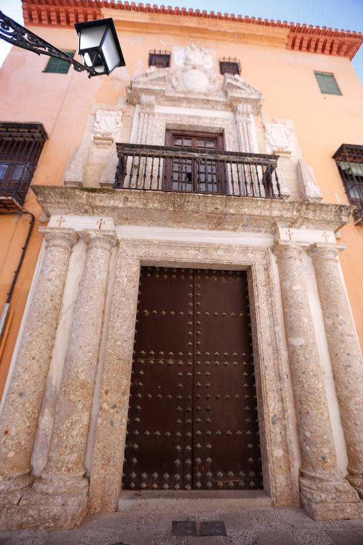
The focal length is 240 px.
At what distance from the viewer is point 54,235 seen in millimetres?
3080

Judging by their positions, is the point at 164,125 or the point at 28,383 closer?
the point at 28,383

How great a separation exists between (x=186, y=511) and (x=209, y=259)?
265cm

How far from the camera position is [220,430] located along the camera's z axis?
2.77 meters

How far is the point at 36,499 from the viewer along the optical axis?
2.06 metres

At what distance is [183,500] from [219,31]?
8858mm

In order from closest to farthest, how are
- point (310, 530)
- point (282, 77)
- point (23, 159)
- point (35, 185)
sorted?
1. point (310, 530)
2. point (35, 185)
3. point (23, 159)
4. point (282, 77)

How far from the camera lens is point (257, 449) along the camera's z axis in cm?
274

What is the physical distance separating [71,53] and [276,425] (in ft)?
25.9

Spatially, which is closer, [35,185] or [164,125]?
[35,185]

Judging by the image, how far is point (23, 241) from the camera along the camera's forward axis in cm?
344

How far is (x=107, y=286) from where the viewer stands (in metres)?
3.06

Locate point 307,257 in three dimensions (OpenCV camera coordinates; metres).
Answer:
(1.79, -0.21, 3.38)

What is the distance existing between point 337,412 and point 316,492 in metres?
0.84

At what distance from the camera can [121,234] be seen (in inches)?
131

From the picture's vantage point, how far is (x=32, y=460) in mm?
2395

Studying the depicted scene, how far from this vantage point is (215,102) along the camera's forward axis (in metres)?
4.76

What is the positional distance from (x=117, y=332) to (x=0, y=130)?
4.29 metres

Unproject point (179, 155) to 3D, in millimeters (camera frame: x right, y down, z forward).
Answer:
(-22, -1729, 3521)

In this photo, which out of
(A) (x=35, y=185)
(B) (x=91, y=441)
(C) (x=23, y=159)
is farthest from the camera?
(C) (x=23, y=159)

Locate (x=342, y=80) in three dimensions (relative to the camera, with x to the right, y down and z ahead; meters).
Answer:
(3.85, -4.59, 5.66)

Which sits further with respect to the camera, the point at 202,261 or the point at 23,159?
the point at 23,159

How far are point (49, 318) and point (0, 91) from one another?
16.6 feet
